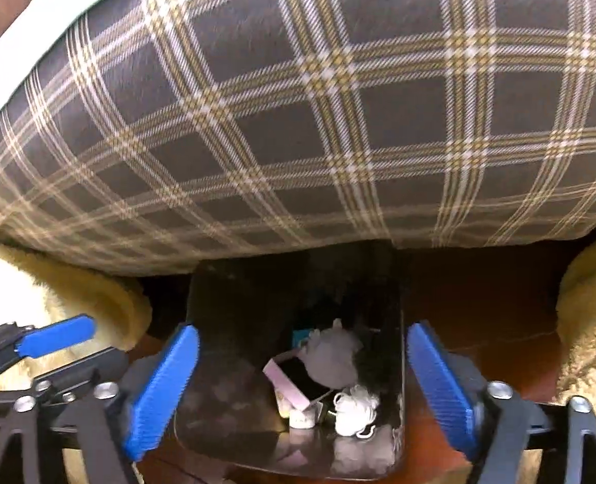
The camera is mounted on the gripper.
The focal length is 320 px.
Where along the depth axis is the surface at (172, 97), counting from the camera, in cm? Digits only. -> 9.9
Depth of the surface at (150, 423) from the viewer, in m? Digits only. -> 0.067
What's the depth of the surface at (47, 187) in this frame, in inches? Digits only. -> 5.9
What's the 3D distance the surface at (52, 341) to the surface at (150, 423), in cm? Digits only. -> 12.9
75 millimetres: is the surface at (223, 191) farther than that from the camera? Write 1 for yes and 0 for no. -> 1
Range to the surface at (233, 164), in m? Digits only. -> 0.128
